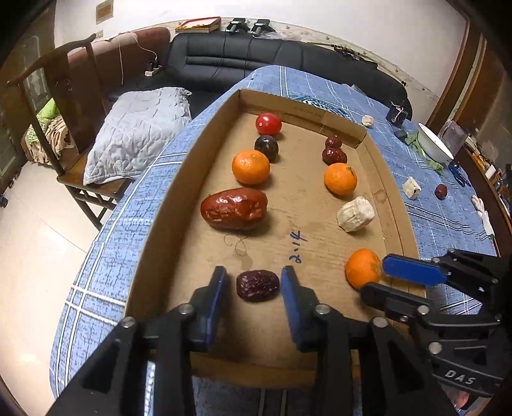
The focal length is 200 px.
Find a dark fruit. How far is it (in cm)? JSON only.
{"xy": [266, 147], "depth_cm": 18.3}
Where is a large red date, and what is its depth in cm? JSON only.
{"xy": [234, 208], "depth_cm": 12.9}
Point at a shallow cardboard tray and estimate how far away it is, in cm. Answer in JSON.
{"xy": [307, 224], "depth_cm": 16.1}
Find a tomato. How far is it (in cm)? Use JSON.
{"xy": [268, 123], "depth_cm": 20.4}
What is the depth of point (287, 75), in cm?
43.3
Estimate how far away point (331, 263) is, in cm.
14.4
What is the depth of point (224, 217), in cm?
13.0
